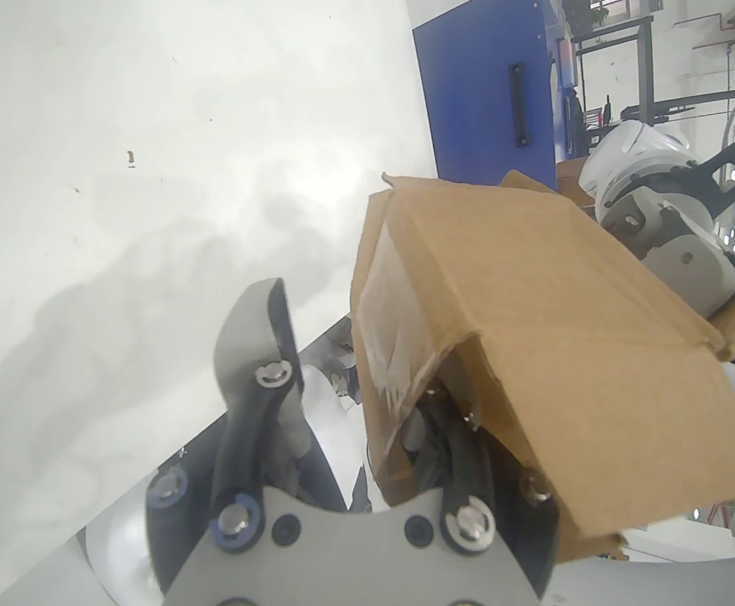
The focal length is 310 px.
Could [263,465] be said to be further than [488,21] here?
No

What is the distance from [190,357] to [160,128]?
0.581 ft

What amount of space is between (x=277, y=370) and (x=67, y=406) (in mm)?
195

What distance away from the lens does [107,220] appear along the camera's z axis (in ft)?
0.66

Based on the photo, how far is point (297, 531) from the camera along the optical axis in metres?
0.06

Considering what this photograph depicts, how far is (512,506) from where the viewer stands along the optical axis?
0.07 metres

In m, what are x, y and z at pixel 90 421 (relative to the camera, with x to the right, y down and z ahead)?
(-0.185, 0.079, 0.191)

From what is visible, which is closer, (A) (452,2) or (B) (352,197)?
(B) (352,197)

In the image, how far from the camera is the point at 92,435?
19.1cm

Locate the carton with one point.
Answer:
(537, 361)

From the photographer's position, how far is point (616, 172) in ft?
0.87

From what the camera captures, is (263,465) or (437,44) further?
(437,44)

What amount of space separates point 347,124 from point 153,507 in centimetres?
43.6

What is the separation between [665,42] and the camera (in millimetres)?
4292

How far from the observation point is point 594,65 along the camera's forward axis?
3880mm

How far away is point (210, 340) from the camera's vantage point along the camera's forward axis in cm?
25.9

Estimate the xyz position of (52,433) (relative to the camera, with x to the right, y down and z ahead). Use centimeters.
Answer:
(-19.7, 8.1, 17.4)

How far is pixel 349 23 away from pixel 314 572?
0.54 meters
